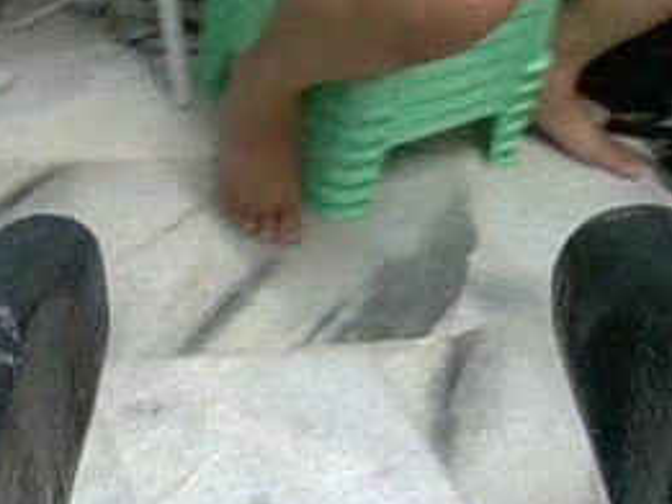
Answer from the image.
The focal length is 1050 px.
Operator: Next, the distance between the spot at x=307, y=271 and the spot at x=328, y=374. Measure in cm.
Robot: Roughly 14.4 centimetres in a straight line.
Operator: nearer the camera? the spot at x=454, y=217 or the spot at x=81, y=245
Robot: Looks like the spot at x=81, y=245.
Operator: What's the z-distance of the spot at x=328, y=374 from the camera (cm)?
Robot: The spot at x=328, y=374 sits about 107.5 centimetres away.
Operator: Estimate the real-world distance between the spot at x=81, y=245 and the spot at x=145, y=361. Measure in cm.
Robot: Somewhere around 96.2 centimetres.
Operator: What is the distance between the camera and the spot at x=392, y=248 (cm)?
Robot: Looks like 122.5 centimetres.
